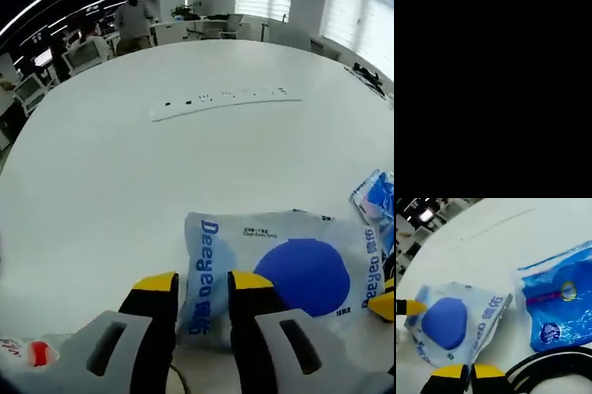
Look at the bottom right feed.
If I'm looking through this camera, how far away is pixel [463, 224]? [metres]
approx. 0.494 m

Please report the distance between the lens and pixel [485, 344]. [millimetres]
approx. 107 mm

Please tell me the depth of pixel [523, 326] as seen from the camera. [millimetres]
approx. 127 mm

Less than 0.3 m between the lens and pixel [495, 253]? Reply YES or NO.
YES

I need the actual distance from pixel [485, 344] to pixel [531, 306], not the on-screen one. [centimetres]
approx. 5.4 cm

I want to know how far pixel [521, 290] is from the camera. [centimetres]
approx. 10.6 cm

